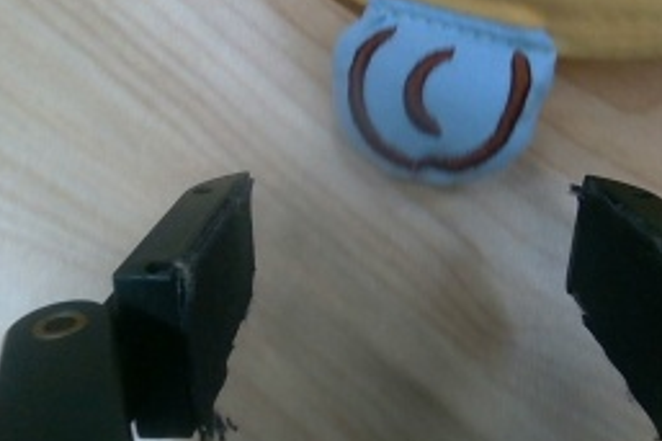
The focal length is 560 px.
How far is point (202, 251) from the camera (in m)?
0.073
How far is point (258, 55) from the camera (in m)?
0.132
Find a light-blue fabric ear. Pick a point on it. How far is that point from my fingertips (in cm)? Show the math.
Where the fingertips would meet: pixel (401, 223), depth ≈ 11.2 cm
Light-blue fabric ear: pixel (444, 70), depth ≈ 10.9 cm
Ahead = object depth - fingertip depth = 10.9 - 11.2 = -0.3 cm
Right of the fingertips ≈ 0.8 cm
Down from the fingertips ≈ -3.0 cm
Straight-line distance = √(ahead² + right² + down²) = √((-0.3)² + 0.8² + (-3.0)²) = 3.1 cm
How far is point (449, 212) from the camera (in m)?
0.126
